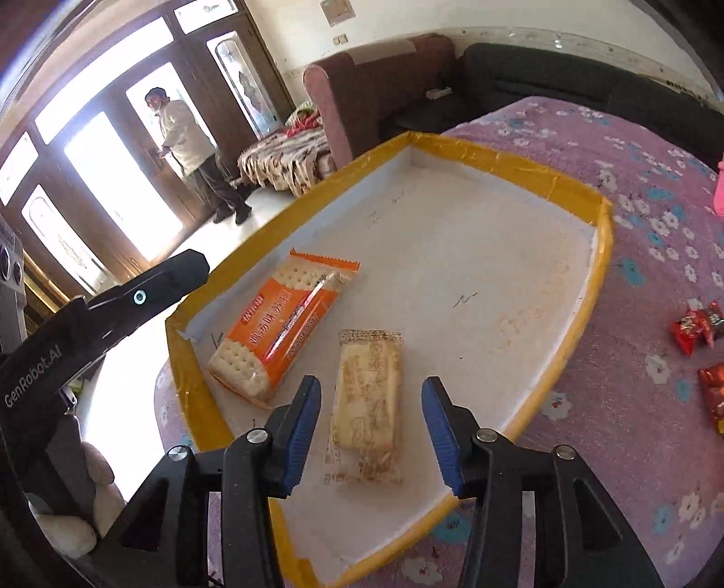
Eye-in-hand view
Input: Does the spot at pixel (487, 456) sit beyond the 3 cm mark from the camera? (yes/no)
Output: Yes
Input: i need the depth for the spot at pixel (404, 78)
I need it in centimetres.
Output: 101.7 cm
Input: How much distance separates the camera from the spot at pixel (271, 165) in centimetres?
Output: 174.8 cm
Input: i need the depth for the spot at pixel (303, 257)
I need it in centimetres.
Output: 21.3 cm
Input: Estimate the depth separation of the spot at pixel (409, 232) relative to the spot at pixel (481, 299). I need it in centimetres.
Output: 5.1 cm
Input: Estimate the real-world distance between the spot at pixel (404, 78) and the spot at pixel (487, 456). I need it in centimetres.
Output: 153.2 cm
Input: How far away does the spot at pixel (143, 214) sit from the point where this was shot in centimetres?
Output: 193.4 cm
